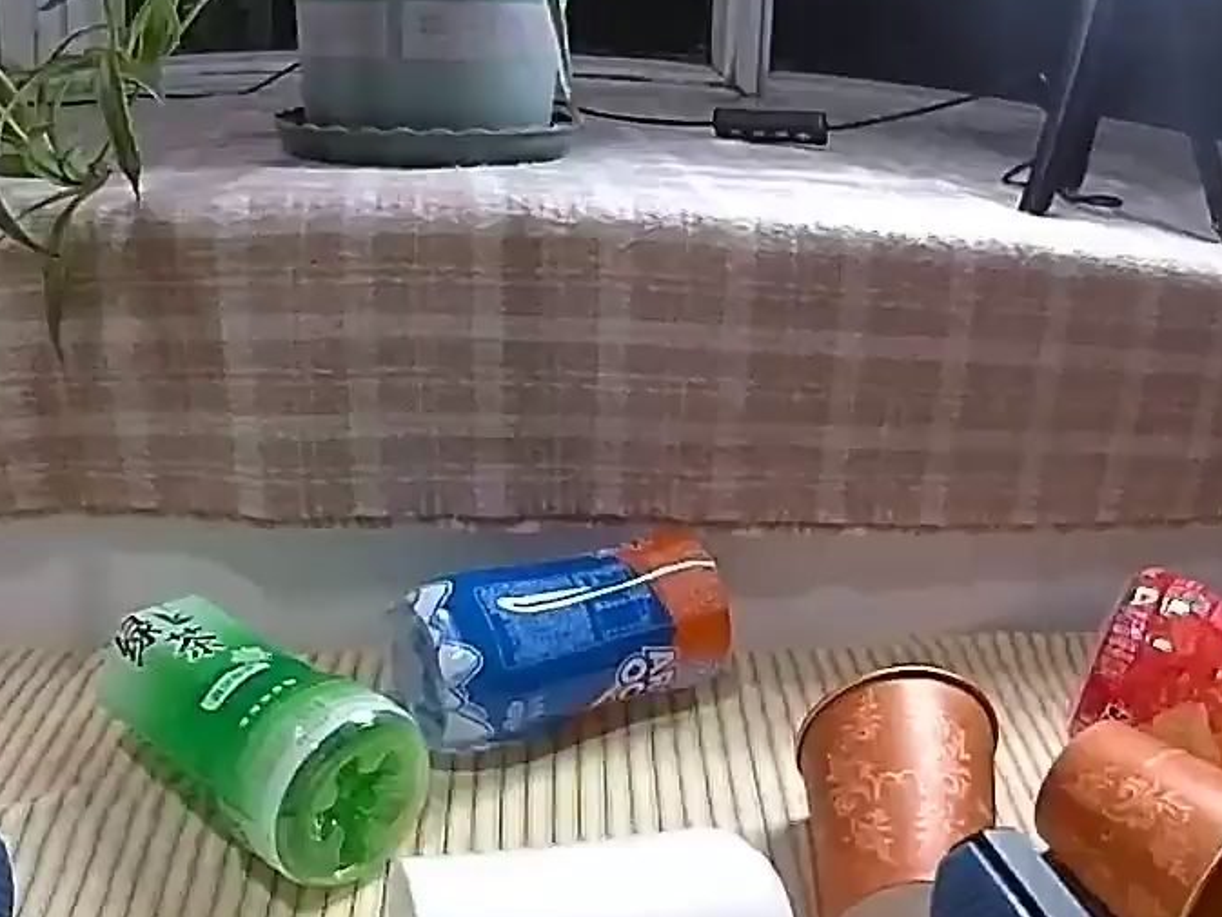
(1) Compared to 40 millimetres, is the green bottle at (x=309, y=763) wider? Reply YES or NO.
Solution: YES
